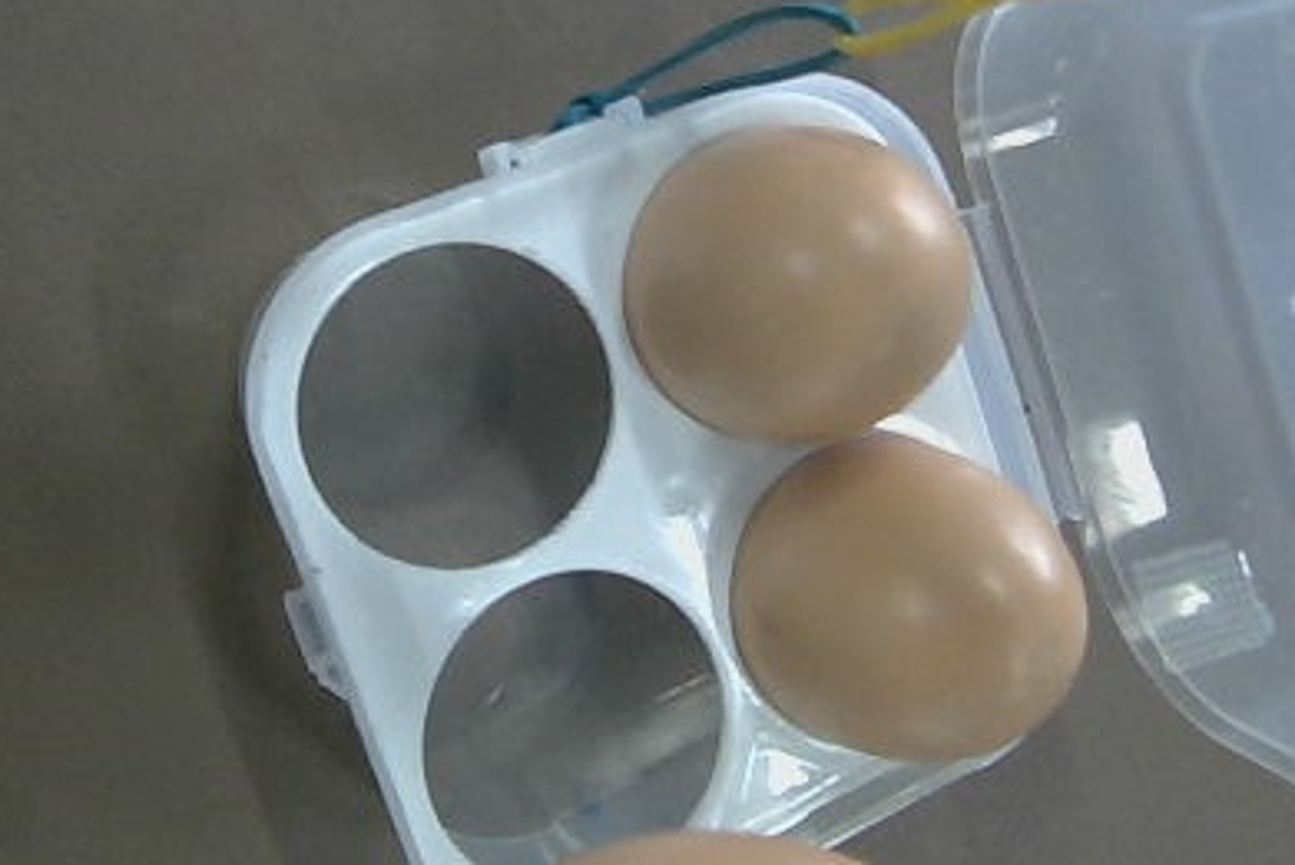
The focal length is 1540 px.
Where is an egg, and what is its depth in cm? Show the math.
Position in the image: (796, 266)
Opposite edges: (624, 285), (972, 285)
Size in the image = 972 - 624 = 348 px
Real size ≈ 4.4 cm
Depth = focal length × real size / size in the image = 1540 × 4.4 / 348 = 19.5 cm
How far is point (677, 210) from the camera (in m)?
0.20
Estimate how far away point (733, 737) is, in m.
0.21
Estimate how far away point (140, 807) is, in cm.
21.5
